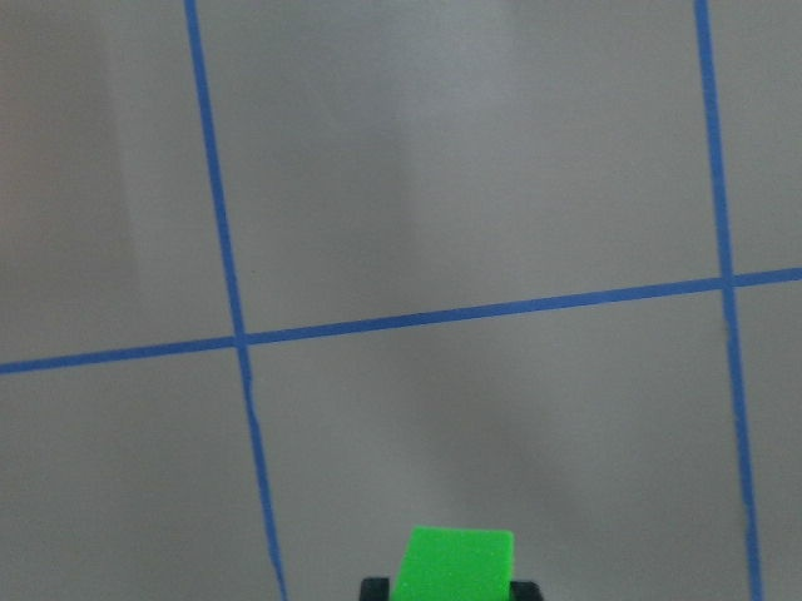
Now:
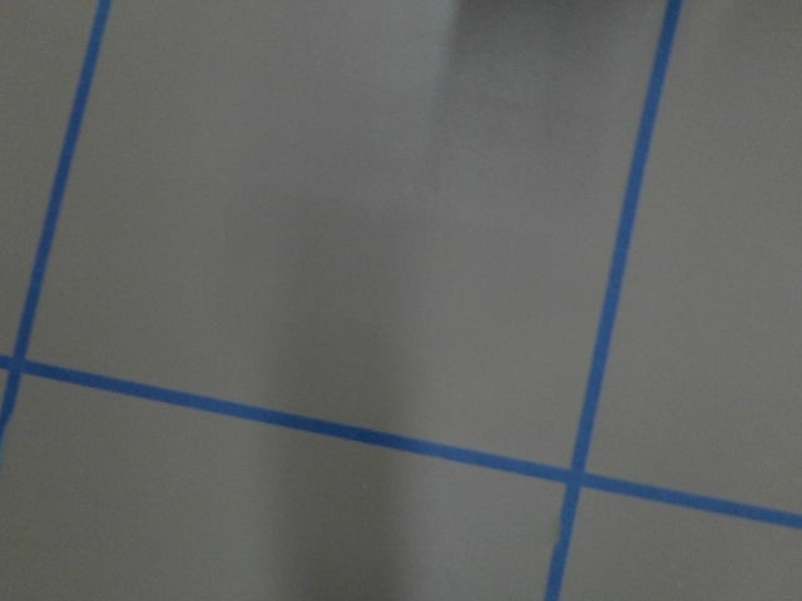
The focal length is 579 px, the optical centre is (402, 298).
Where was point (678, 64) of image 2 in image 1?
out of view
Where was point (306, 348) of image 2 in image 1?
[466, 253]
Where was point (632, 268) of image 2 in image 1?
[723, 89]
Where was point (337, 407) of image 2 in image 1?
[509, 292]
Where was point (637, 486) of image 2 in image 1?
[782, 271]
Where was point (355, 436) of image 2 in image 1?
[531, 310]
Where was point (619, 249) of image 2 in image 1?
[707, 77]
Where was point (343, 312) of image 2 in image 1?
[487, 213]
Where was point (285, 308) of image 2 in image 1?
[438, 227]
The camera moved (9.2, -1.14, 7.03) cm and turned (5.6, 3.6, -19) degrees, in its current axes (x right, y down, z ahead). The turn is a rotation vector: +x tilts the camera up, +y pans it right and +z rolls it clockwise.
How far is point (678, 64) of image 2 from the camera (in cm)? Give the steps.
In image 1: out of view, so can't triangulate
Depth by eye: about 40.2 cm
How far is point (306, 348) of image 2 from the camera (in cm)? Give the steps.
In image 1: (466, 253)
Lens distortion: small
Without the rotation = (466, 253) rotated by (-5.6, -3.6, 19) degrees = (432, 326)
Disparity in x = 432 - 306 = 126 px
Pixels from centre = 432 - 402 = 30 px
Depth = (focal length * move right - pixels from centre * move ahead) / disparity = (579 * 9.2 - 30 * 7.03) / 126 = (5326.8 - 210.9) / 126 = 5115.9 / 126 = 40.6 cm
